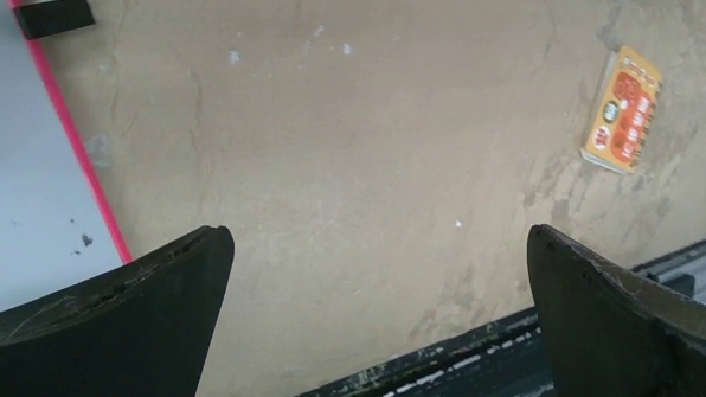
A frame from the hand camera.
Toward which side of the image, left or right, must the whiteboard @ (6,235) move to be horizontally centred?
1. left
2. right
2. right
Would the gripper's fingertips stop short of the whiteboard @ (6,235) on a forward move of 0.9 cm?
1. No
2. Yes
2. Yes
